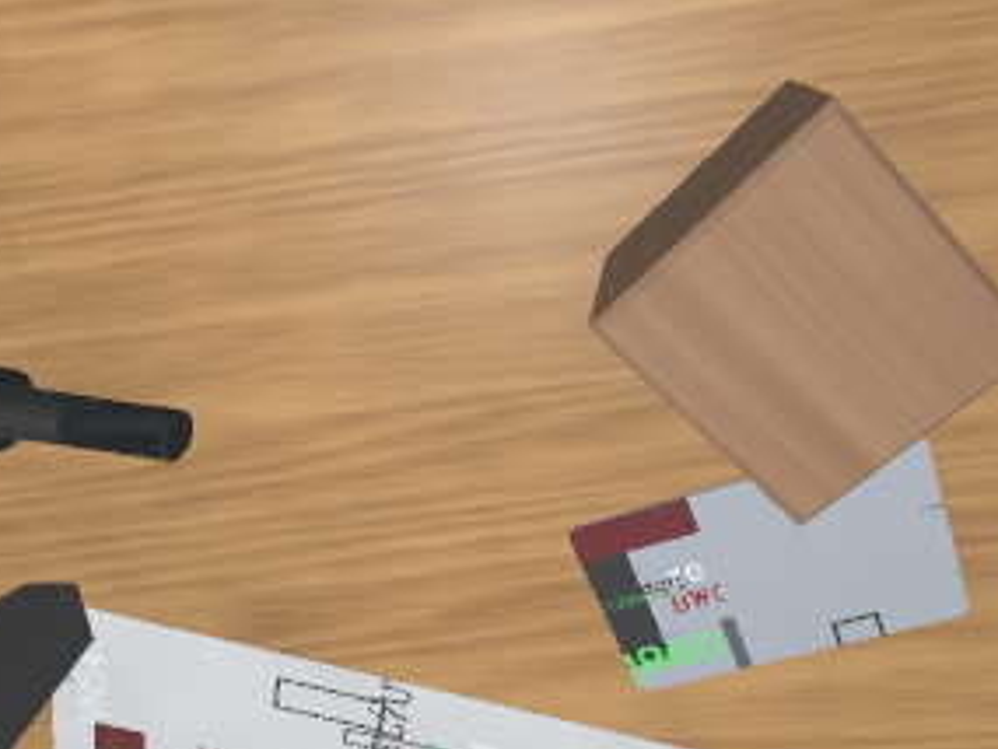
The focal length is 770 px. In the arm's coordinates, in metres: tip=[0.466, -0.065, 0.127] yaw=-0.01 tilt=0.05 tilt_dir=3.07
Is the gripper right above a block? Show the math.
Block: pixel (807, 306)
Going straight down, the gripper lands at: (635, 313)
Error right in the picture ≈ 0.027 m
Error up in the picture ≈ 0.017 m
Picture right, in the arm's axes = (cos(yaw), sin(yaw)) = (cos(-0.01), sin(-0.01)) = (1.000, -0.010)
Picture up, in the arm's axes = (-sin(yaw), cos(yaw)) = (0.010, 1.000)
Move = error right × picture right + error up × picture up = 0.027 × (1.000, -0.010) + 0.017 × (0.010, 1.000) = (0.027, 0.017) m
New position = tip + move = (0.466, -0.065) + (0.027, 0.017) = (0.493, -0.048) m
Distance to move = √(0.027² + 0.017²) = 0.032 m
Lined up (within 0.02 m)? 0.032 ≥ 0.02, so no
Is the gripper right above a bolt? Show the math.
Bolt: pixel (54, 418)
Going straight down, the gripper lands at: (635, 313)
Error right in the picture ≈ -0.124 m
Error up in the picture ≈ -0.024 m
Picture right, in the arm's axes = (cos(yaw), sin(yaw)) = (cos(-0.01), sin(-0.01)) = (1.000, -0.010)
Picture up, in the arm's axes = (-sin(yaw), cos(yaw)) = (0.010, 1.000)
Move = error right × picture right + error up × picture up = -0.124 × (1.000, -0.010) + (-0.024) × (0.010, 1.000) = (-0.124, -0.023) m
New position = tip + move = (0.466, -0.065) + (-0.124, -0.023) = (0.342, -0.088) m
Distance to move = √((-0.124)² + (-0.023)²) = 0.126 m
Lined up (within 0.02 m)? 0.126 ≥ 0.02, so no
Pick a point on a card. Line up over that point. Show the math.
Card: pixel (768, 575)
Going straight down, the gripper lands at: (635, 313)
Error right in the picture ≈ 0.035 m
Error up in the picture ≈ -0.067 m
Picture right, in the arm's axes = (cos(yaw), sin(yaw)) = (cos(-0.01), sin(-0.01)) = (1.000, -0.010)
Picture up, in the arm's axes = (-sin(yaw), cos(yaw)) = (0.010, 1.000)
Move = error right × picture right + error up × picture up = 0.035 × (1.000, -0.010) + (-0.067) × (0.010, 1.000) = (0.034, -0.067) m
New position = tip + move = (0.466, -0.065) + (0.034, -0.067) = (0.500, -0.132) m
Distance to move = √(0.034² + (-0.067)²) = 0.075 m
Lined up to begin with (within 0.02 m)? 0.075 ≥ 0.02, so no
